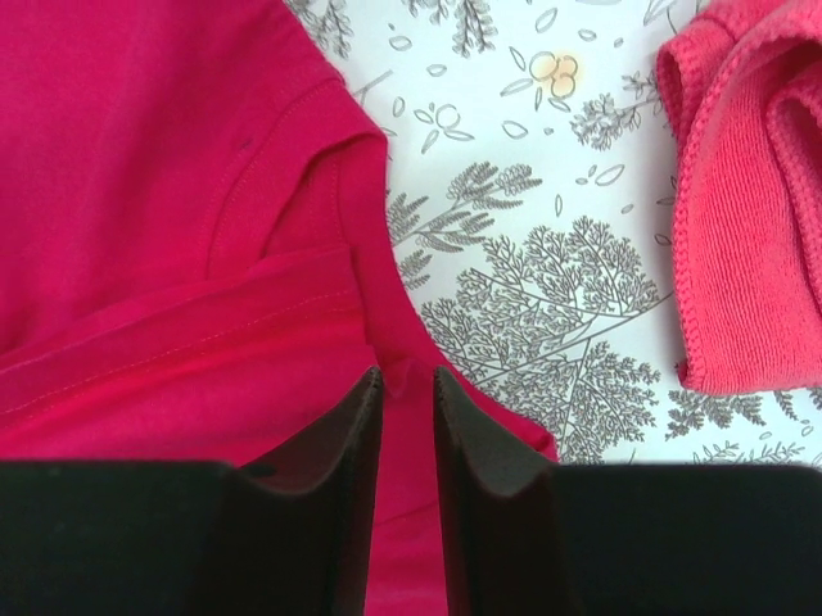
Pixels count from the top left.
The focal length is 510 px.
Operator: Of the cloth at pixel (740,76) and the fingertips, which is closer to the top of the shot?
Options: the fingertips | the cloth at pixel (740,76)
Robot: the cloth at pixel (740,76)
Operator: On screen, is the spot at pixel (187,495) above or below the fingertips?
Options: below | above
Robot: below
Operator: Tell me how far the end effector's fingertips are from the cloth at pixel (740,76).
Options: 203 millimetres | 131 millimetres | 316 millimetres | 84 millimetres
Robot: 131 millimetres
